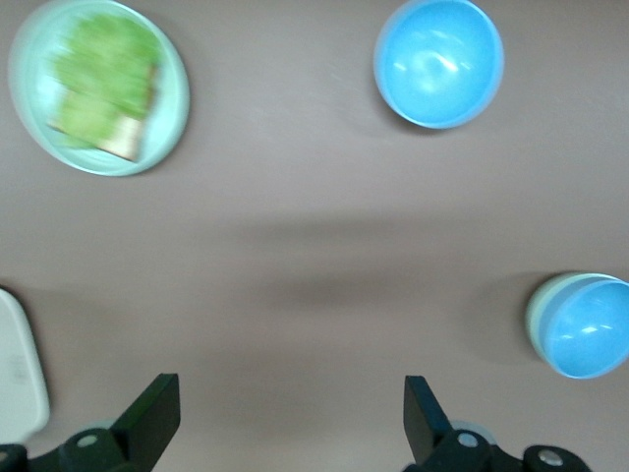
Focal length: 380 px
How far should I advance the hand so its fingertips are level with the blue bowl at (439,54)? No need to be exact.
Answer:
31 centimetres forward.
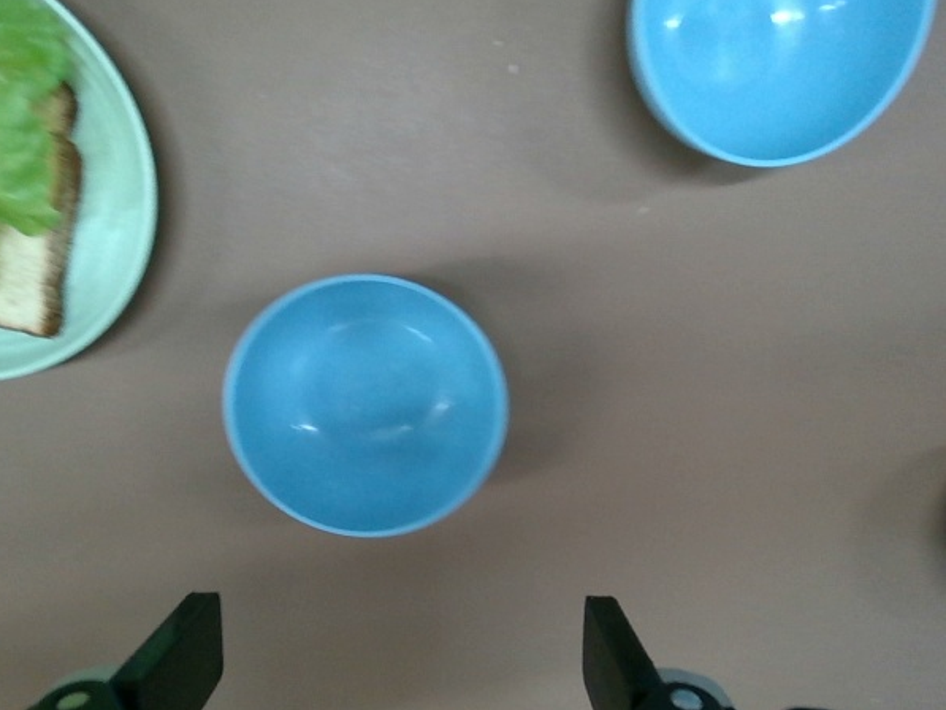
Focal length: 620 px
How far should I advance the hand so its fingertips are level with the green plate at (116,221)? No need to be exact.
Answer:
16 centimetres forward.
